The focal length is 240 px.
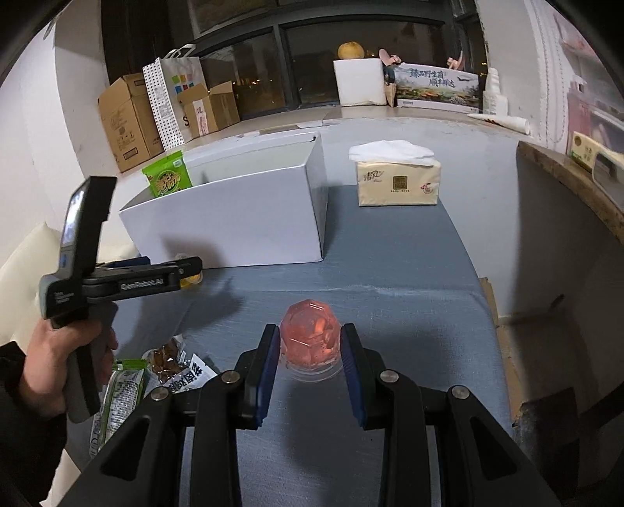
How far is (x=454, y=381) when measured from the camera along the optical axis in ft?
0.496

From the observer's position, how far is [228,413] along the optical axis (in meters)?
0.061

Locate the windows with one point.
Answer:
(312, 66)

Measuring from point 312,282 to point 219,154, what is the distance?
316mm

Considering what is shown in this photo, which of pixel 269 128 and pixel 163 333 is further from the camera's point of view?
pixel 269 128

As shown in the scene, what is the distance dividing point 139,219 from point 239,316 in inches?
7.80

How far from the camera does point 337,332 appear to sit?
119 mm

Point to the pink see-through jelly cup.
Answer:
(311, 335)

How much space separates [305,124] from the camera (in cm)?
43.4

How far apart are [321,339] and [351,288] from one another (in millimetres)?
139

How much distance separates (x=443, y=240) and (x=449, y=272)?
0.205 feet

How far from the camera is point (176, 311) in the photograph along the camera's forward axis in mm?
263

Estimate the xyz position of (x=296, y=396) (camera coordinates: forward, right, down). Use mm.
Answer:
(170, -8, 100)

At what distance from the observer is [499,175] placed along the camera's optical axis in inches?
15.70

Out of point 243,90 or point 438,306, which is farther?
point 243,90

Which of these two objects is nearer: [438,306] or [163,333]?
[438,306]

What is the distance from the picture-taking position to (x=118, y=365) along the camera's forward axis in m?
0.191

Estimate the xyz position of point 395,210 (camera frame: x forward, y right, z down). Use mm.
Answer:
(350, 137, -92)

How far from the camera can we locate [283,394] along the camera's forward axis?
0.174m
